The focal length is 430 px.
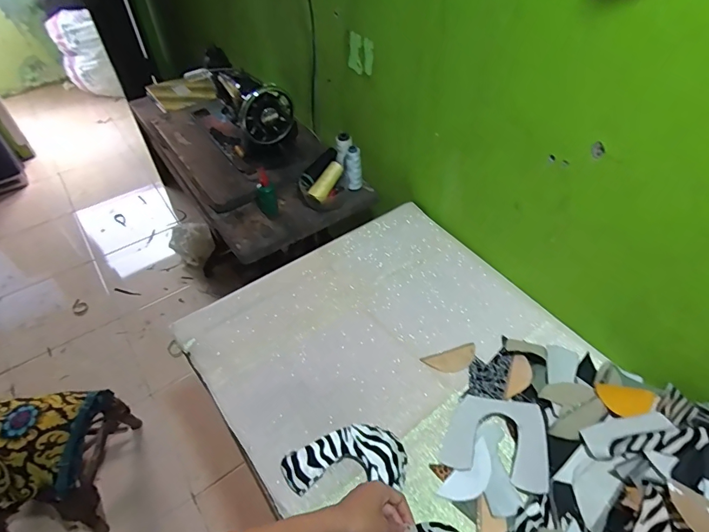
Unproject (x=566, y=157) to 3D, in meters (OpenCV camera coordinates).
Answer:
(0.325, -0.167, 0.656)

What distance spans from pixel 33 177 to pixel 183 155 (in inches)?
60.13

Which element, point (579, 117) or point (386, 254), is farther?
point (386, 254)

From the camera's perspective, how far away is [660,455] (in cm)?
56.6

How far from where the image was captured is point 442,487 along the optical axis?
2.074 feet

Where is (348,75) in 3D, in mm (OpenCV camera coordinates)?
(-15, -473, 1065)

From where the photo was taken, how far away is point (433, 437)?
680mm

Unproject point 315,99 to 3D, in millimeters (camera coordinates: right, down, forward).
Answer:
(-108, -465, 1196)

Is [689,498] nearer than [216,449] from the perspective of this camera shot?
Yes

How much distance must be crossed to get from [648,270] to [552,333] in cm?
21.4

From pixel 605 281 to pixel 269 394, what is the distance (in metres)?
0.595

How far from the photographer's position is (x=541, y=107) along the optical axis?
653 mm

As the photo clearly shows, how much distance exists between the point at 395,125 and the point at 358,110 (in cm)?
13.5

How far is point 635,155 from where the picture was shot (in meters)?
0.579

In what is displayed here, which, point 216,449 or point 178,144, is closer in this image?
point 178,144

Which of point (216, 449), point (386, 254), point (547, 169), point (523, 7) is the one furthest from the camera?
point (216, 449)

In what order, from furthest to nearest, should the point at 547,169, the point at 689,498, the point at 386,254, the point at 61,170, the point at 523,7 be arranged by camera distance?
the point at 61,170
the point at 386,254
the point at 547,169
the point at 523,7
the point at 689,498

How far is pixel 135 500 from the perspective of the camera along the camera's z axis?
1.252 m

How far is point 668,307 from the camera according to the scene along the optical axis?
2.089ft

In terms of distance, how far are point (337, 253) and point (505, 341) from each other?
384 mm

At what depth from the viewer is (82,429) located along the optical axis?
111.0cm

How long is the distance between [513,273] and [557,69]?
1.355 ft

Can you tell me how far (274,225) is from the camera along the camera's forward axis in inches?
39.49
